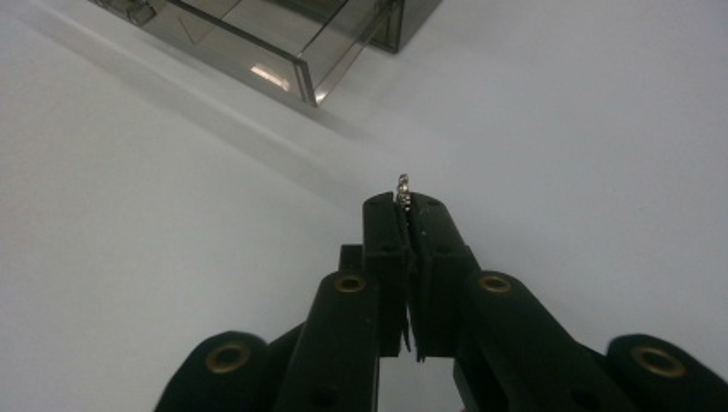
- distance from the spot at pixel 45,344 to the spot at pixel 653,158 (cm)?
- 31 centimetres
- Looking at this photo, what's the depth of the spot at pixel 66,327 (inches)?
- 6 inches
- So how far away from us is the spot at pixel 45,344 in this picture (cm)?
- 16 centimetres
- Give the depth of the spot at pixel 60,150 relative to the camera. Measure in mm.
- 199 millimetres
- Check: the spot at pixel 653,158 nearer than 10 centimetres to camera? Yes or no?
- No
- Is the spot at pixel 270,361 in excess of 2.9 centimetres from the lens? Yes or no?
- Yes
